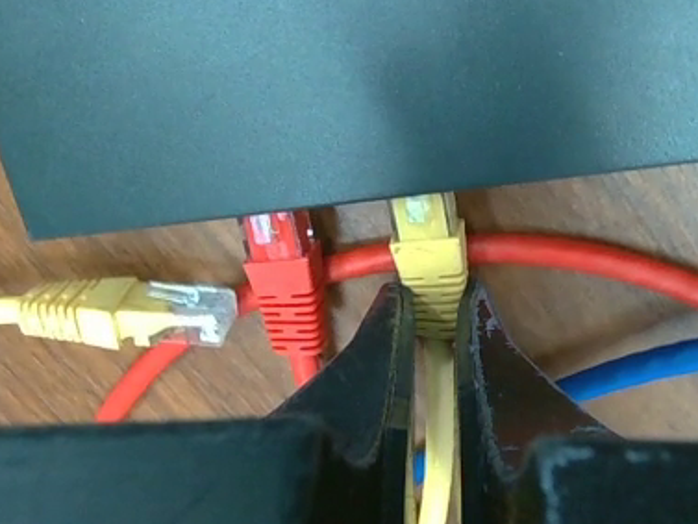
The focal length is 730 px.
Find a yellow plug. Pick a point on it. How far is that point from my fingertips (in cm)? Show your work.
Where the fingertips would meet: at (435, 291), depth ≈ 14.9 cm
Yellow plug: at (104, 313), depth ≈ 14.5 cm
Ahead = object depth - fingertip depth = 14.5 - 14.9 = -0.4 cm
Right of the fingertips ≈ -6.6 cm
Down from the fingertips ≈ 0.4 cm
Distance = √(ahead² + right² + down²) = √((-0.4)² + (-6.6)² + 0.4²) = 6.6 cm
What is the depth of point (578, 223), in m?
0.145
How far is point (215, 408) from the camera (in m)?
0.172
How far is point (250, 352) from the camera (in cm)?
16.5
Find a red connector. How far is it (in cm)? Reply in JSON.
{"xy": [286, 267], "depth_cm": 13.7}
